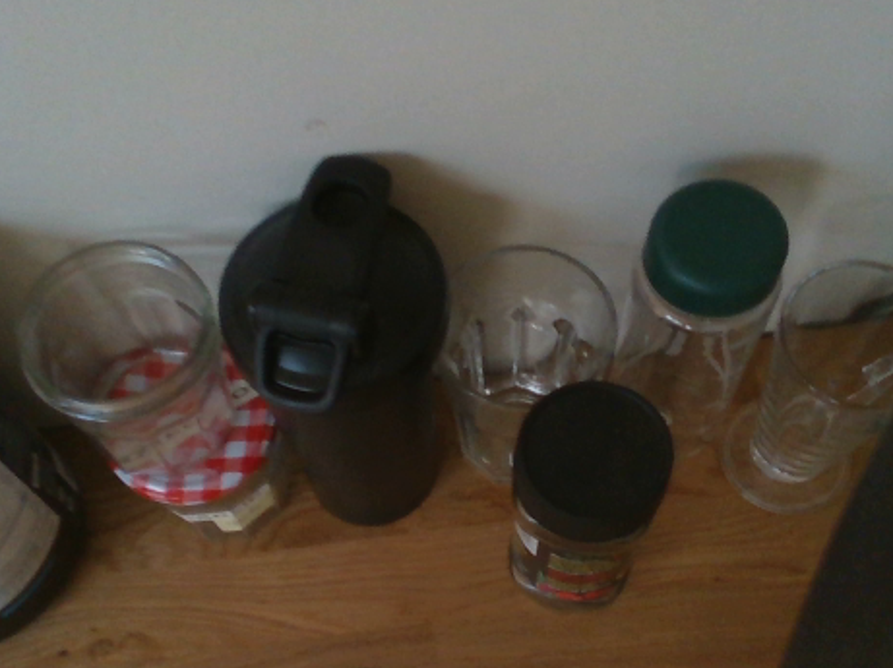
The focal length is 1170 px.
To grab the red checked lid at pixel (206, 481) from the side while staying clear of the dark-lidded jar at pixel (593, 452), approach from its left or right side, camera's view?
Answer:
left
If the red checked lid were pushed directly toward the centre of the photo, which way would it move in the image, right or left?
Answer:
right
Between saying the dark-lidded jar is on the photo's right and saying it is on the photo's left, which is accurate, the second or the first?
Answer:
the first
